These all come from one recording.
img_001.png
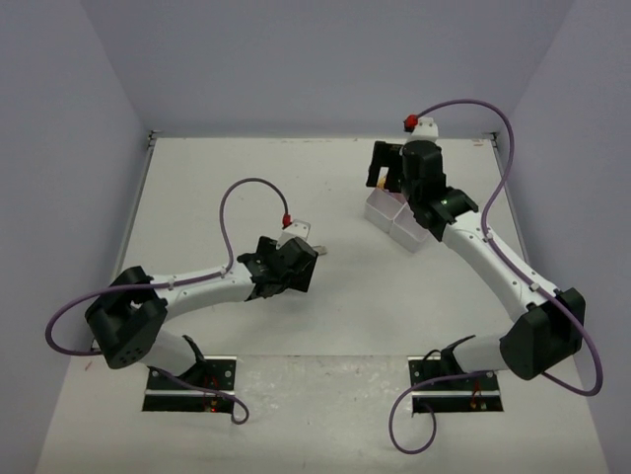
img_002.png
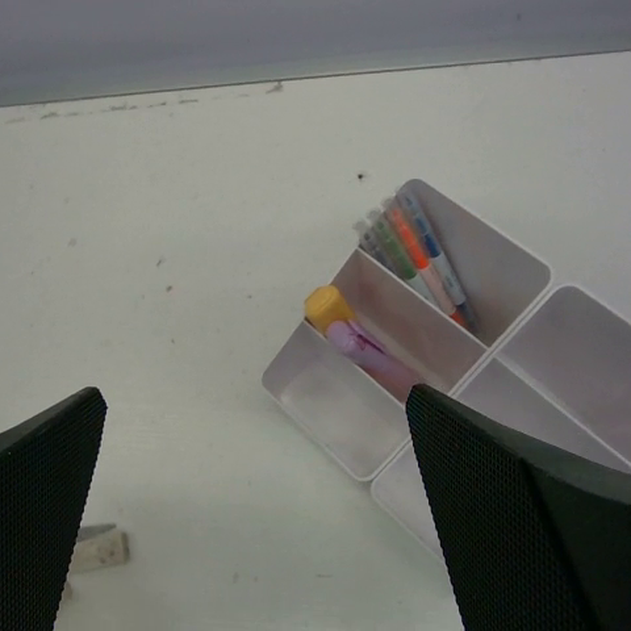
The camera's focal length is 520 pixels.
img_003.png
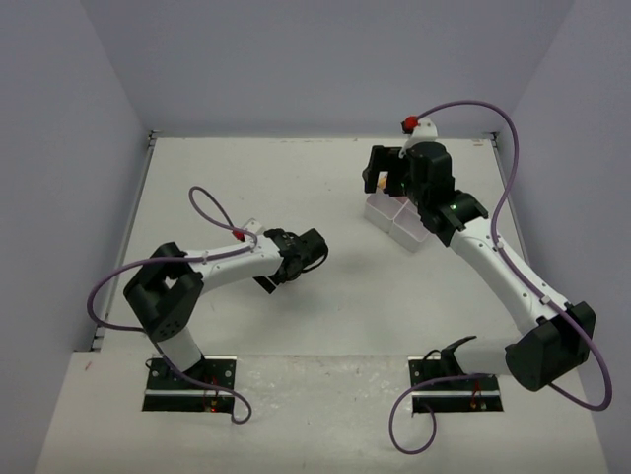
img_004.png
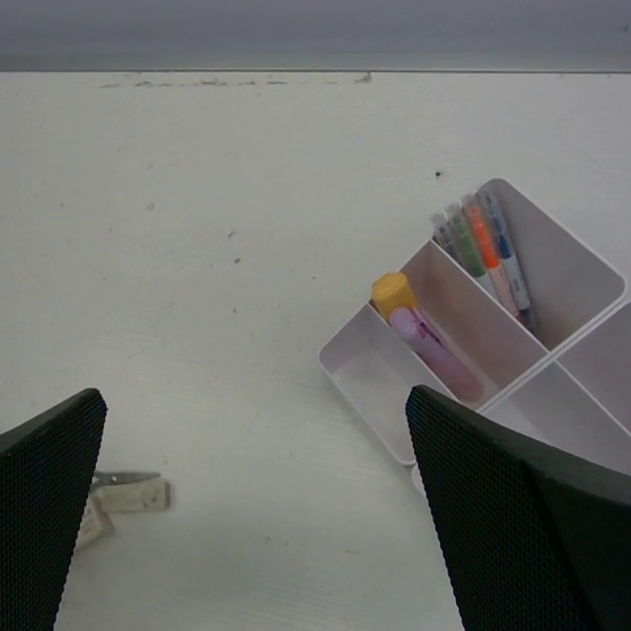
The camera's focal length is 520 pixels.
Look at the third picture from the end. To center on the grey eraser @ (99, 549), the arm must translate left.
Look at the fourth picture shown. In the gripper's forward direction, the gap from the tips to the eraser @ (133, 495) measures 7 cm.
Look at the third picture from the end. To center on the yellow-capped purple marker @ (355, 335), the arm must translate right.
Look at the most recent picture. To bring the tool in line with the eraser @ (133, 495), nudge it left.
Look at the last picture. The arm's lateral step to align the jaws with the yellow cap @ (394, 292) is 8 cm right.
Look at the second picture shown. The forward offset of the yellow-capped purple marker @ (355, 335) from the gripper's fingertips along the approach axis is 10 cm.
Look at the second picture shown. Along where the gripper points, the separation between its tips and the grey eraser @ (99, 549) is 3 cm.
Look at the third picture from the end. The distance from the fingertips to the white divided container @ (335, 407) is 25 cm.
